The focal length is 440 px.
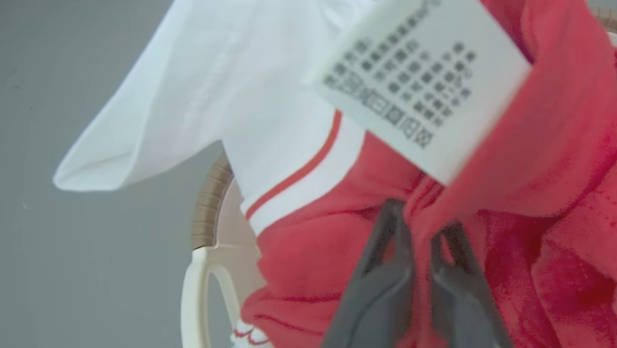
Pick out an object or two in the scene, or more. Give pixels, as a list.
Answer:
- red clothes (586, 210)

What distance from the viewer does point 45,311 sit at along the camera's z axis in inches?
17.19

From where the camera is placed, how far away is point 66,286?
439mm

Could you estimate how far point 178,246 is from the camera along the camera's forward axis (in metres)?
0.43

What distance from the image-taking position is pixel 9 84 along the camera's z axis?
51.1cm

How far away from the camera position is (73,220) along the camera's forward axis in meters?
0.46

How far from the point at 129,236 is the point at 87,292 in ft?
0.19

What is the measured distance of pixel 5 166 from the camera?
1.592ft

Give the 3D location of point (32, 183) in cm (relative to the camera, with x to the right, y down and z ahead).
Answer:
(-25.3, 1.0, 47.5)

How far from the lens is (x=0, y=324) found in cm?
44.2

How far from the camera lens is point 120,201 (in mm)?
451

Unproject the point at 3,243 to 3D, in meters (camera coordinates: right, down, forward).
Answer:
(-0.273, 0.064, 0.464)

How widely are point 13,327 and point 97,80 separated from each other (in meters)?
0.24
